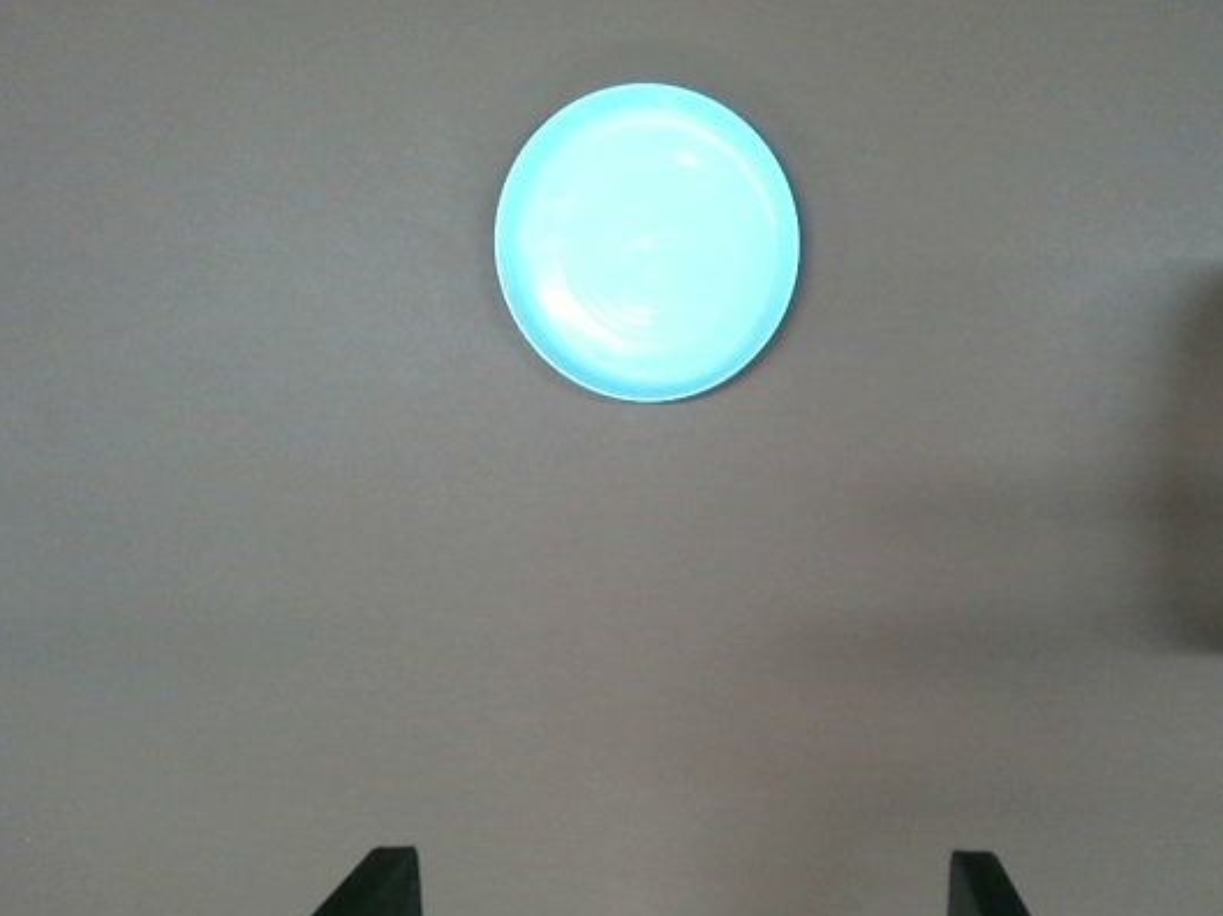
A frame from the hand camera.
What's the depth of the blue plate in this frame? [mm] 555 millimeters
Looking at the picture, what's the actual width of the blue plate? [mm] 186 millimeters
